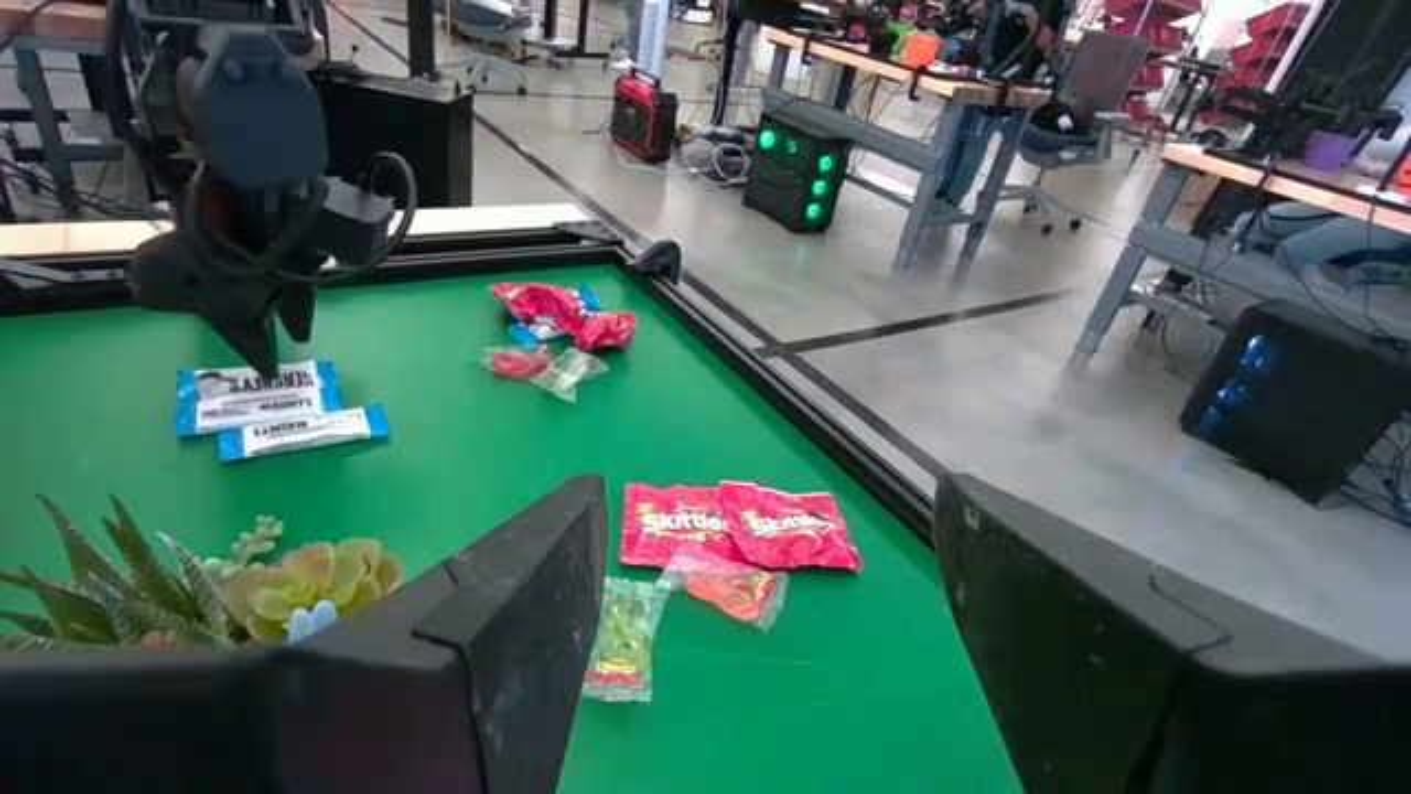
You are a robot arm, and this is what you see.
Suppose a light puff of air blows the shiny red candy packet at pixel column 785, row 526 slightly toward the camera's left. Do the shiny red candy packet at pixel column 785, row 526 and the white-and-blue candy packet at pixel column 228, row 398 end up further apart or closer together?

Closer together

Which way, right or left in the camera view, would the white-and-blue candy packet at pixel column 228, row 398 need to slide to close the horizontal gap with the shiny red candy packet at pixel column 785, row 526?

Right

